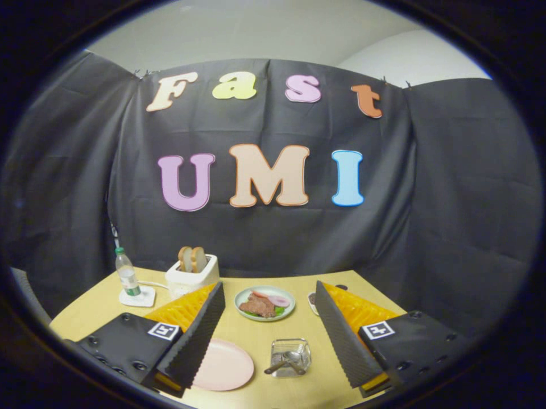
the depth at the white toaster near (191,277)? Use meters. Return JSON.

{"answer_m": 0.411}

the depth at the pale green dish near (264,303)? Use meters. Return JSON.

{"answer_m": 0.481}

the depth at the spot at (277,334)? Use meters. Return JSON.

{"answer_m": 0.378}

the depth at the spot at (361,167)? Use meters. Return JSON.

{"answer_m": 0.798}

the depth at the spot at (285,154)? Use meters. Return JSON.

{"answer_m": 0.783}

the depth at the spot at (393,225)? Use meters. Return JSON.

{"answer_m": 0.776}

